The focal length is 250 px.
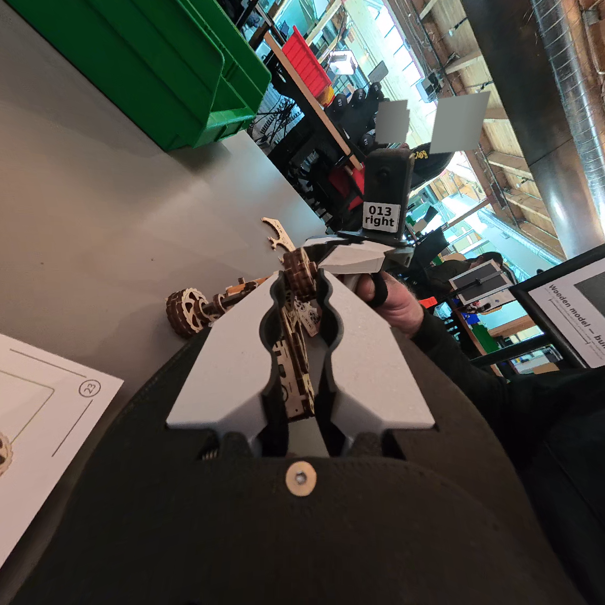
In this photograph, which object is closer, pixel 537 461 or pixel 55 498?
pixel 55 498

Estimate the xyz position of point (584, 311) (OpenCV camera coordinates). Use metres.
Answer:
(0.548, 0.017, 0.494)

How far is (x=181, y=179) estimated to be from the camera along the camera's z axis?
25.1 centimetres

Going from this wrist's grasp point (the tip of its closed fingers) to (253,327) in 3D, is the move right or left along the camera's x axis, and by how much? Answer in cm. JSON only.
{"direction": "left", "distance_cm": 1.8}

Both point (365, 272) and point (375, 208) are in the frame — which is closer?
point (365, 272)

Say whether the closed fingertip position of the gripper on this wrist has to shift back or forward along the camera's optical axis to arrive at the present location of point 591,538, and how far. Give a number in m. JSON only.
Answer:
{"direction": "forward", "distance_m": 0.042}

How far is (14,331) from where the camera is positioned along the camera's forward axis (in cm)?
10.7

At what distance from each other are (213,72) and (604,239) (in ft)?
18.014

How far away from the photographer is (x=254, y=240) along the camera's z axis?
11.69 inches

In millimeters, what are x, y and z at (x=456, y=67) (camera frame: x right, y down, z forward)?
(2837, -4338, 4687)

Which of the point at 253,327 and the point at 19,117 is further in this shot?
the point at 19,117

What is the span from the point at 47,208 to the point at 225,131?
22.0 cm

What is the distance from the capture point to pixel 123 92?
222 millimetres

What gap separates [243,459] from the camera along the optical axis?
0.052 meters

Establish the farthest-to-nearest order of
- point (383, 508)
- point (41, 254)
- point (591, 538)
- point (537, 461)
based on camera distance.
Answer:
point (537, 461)
point (591, 538)
point (41, 254)
point (383, 508)

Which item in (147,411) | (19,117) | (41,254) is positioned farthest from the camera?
(19,117)

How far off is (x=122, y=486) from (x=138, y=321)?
117 millimetres

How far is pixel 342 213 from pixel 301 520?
2.022 meters

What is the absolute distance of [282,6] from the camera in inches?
189.74

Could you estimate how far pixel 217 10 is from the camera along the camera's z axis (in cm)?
32.0

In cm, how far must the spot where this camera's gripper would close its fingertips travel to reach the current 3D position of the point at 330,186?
195.1

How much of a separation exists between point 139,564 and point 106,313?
0.434 feet

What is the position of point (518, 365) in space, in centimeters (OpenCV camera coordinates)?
(314.2, 92.2, 368.7)

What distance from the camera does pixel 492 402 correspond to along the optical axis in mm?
344

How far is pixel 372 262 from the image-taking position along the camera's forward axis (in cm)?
18.2

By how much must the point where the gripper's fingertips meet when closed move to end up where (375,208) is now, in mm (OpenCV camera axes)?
(78, -85, 120)

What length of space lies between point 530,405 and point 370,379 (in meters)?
0.382
